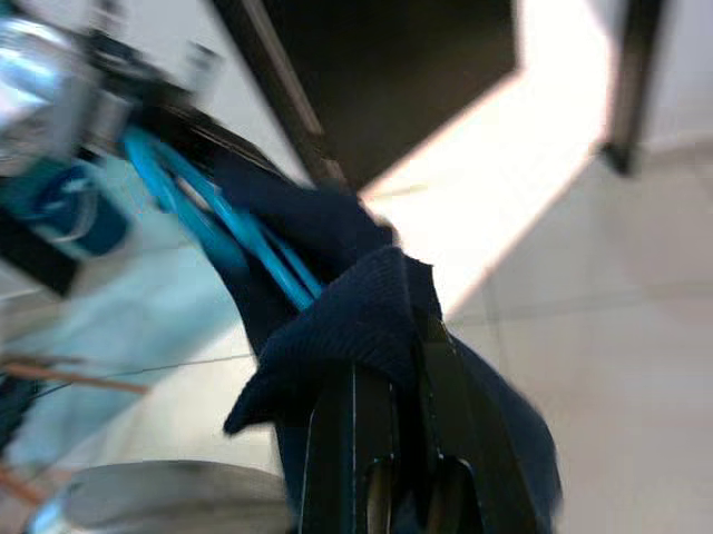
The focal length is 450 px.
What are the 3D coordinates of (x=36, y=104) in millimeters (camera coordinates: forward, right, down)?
(238, -171, -82)

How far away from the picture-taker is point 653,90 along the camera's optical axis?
3.200ft

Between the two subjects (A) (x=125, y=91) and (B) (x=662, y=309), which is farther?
(B) (x=662, y=309)

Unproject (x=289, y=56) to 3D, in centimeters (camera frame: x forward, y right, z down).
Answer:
(98.1, -15.2, -44.2)

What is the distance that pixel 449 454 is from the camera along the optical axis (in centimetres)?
6.4

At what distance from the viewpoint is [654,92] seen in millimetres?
976

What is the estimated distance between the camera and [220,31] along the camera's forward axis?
2.908 feet

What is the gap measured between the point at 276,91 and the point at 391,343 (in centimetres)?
99.4

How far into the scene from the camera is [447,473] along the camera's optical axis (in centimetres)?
6.4

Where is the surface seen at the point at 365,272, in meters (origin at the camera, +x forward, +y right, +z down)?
(0.093, 0.002, 0.003)

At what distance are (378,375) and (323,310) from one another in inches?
0.71

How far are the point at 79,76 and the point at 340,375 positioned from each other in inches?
9.48

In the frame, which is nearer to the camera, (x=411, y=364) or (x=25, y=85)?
(x=411, y=364)

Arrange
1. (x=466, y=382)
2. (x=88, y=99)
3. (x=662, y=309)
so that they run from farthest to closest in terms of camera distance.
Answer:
(x=662, y=309), (x=88, y=99), (x=466, y=382)

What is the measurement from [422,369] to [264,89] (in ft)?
3.258

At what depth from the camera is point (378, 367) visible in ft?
0.241

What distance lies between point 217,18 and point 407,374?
97.3 centimetres

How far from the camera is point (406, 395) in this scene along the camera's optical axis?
0.074 metres

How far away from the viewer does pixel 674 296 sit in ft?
3.014

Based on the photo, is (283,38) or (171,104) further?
(283,38)

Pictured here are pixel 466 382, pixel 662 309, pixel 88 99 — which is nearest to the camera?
pixel 466 382

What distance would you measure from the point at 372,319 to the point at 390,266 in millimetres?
17

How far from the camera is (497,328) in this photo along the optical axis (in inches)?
40.16
